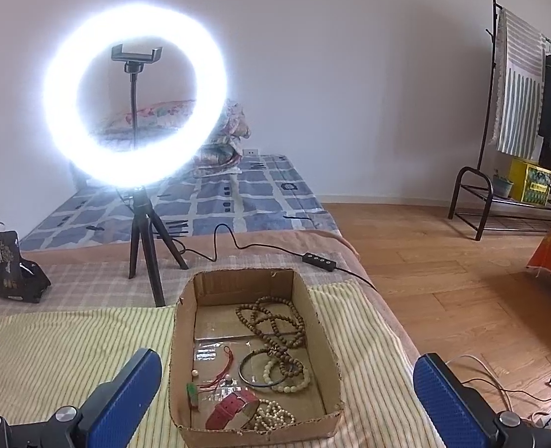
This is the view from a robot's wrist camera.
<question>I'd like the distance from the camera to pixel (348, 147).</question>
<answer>181 cm</answer>
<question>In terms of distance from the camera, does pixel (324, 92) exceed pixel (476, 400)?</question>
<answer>Yep</answer>
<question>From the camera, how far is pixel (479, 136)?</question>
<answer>182 cm</answer>
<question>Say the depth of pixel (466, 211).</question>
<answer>191 cm</answer>
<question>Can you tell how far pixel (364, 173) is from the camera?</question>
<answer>189 cm</answer>
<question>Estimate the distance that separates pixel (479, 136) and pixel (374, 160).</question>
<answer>90 cm</answer>
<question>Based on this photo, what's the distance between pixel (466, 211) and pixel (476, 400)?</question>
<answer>227 cm</answer>
